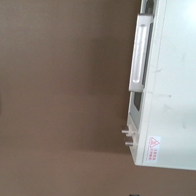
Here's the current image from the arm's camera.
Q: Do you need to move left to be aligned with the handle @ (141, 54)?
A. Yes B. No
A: B
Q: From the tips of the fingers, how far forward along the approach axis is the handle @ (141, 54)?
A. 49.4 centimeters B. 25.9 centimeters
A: B
